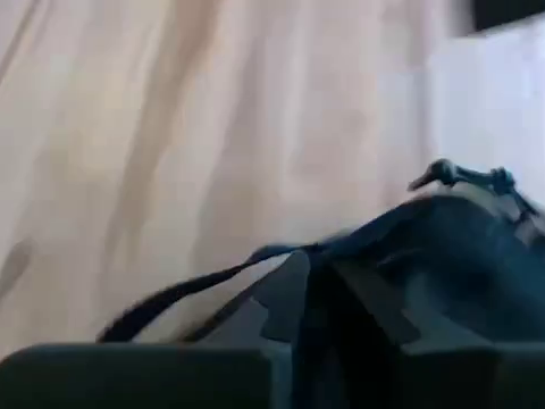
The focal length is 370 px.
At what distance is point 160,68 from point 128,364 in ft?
0.707

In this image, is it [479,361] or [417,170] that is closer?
[479,361]

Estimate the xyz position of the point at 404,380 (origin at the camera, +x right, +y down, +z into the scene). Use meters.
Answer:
(0.020, 0.027, 0.056)

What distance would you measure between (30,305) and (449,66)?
0.287 meters

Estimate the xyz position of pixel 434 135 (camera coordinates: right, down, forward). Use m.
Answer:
(0.104, -0.044, 0.232)

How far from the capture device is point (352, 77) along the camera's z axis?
0.234 metres

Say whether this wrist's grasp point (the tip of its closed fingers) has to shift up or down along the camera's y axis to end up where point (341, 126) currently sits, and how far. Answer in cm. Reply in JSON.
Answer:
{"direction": "up", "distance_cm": 6.6}

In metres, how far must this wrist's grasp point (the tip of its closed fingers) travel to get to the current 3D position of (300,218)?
0.098

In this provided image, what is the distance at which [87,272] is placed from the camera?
18.7 centimetres

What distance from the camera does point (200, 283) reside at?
192mm

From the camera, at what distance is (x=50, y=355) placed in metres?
0.035

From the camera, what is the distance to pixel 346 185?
0.215 meters

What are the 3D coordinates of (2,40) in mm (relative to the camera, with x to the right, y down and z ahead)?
(-153, -93, 213)

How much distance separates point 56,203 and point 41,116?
0.167 feet

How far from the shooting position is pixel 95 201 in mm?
197

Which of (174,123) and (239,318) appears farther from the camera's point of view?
(174,123)

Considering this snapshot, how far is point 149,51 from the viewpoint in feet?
0.730

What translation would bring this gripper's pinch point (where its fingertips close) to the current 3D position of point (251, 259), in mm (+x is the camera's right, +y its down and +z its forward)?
(-26, 10, 89)

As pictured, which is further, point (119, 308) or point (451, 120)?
point (451, 120)

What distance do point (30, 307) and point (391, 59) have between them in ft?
0.825

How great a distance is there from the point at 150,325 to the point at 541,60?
1.035 ft

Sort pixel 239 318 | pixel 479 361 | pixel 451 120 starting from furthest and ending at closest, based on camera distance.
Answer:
pixel 451 120 → pixel 239 318 → pixel 479 361

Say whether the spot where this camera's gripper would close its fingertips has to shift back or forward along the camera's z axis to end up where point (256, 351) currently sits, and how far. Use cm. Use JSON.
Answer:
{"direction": "back", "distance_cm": 7.3}

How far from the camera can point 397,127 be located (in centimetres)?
22.9

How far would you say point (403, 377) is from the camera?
56 mm

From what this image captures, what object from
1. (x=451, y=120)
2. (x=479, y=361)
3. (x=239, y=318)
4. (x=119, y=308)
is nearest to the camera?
(x=479, y=361)

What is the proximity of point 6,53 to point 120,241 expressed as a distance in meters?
0.128
